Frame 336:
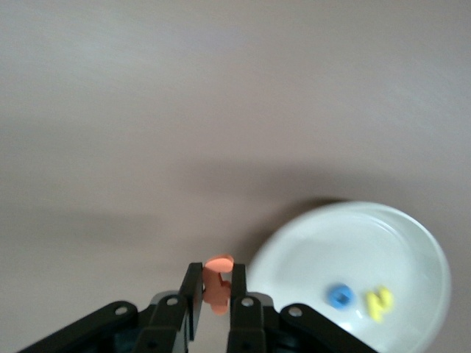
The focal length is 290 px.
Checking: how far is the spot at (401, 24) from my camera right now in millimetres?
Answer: 239
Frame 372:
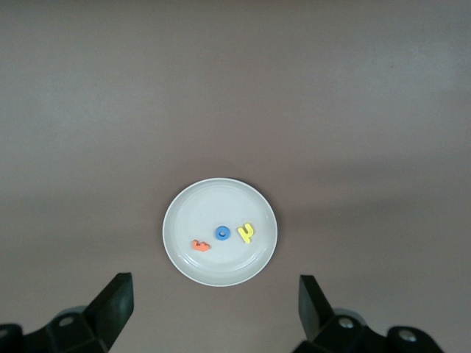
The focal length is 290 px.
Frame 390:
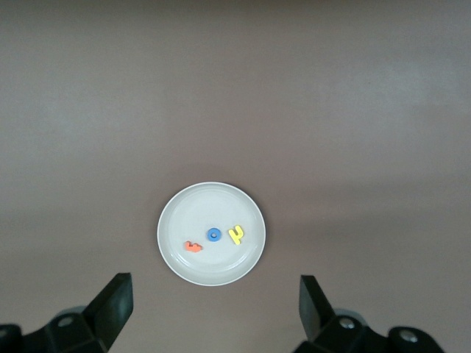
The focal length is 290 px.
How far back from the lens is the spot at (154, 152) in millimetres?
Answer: 523
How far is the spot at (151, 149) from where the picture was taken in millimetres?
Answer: 522
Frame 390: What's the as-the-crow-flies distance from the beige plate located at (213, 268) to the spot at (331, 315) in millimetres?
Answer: 461
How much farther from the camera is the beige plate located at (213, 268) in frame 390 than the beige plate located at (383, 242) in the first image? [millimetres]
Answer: 273
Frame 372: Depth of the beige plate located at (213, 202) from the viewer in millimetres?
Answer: 502
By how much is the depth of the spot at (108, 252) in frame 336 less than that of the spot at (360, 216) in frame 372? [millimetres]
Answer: 248
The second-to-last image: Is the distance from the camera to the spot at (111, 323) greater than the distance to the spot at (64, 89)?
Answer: no
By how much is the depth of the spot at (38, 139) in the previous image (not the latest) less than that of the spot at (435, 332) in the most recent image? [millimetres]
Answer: 103
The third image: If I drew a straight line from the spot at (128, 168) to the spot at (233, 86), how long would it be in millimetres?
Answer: 244
